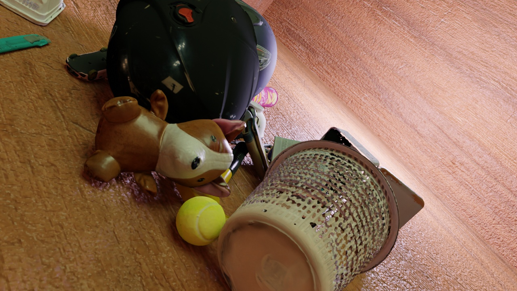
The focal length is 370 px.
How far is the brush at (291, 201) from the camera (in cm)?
72.6
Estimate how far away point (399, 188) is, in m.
0.806
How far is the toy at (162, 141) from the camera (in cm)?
50.8
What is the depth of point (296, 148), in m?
0.700
